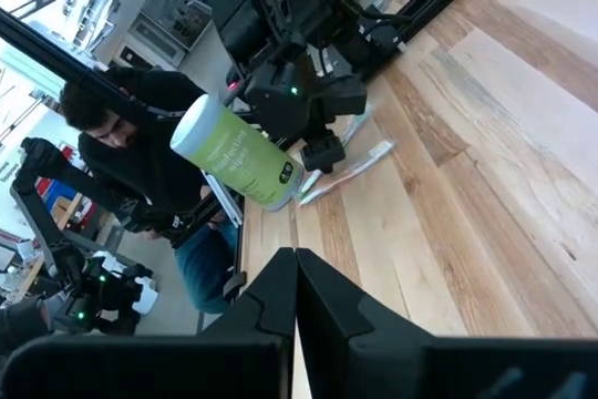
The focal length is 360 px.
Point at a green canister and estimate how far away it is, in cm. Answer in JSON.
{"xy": [217, 140], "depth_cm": 55.7}
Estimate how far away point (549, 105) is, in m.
0.34
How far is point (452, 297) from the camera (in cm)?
32.4
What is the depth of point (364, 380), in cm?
5.3
